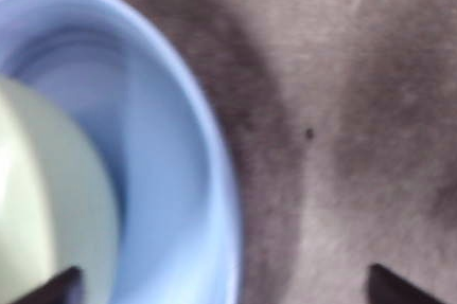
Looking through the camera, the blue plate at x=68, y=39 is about 21.2 cm away.
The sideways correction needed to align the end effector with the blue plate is 6.9 cm left.
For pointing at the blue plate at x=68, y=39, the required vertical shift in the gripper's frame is up.
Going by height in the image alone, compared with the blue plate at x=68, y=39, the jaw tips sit lower.
